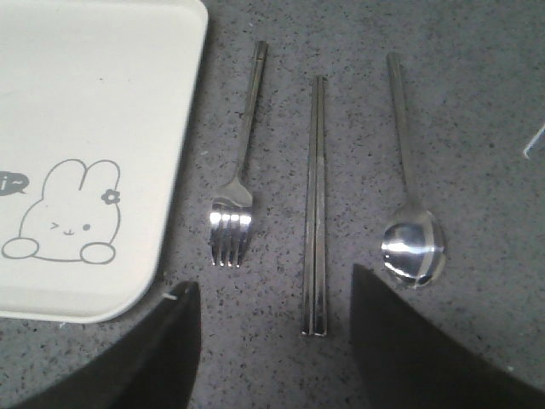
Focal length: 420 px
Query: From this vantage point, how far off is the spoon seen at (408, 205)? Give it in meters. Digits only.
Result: 0.260
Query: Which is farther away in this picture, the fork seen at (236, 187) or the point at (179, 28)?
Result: point at (179, 28)
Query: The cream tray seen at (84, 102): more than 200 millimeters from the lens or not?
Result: Yes
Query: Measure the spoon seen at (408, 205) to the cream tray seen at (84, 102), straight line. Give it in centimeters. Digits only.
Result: 23.4
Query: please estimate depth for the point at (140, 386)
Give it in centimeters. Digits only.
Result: 6.9
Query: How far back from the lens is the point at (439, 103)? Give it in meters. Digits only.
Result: 0.301
